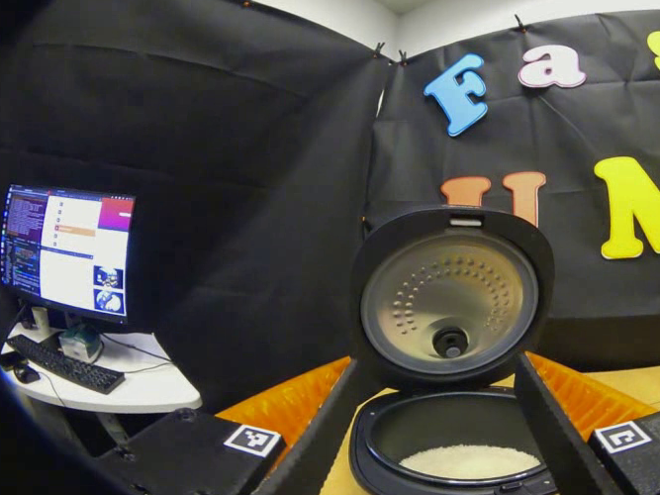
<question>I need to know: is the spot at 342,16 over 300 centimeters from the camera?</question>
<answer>No</answer>
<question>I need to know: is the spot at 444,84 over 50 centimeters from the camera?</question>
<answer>Yes</answer>
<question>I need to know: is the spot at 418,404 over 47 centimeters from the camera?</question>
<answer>No</answer>
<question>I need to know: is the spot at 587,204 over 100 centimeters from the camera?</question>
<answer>No</answer>
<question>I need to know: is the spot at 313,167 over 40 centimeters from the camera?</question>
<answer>Yes</answer>
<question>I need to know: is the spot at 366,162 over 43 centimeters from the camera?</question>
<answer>Yes</answer>
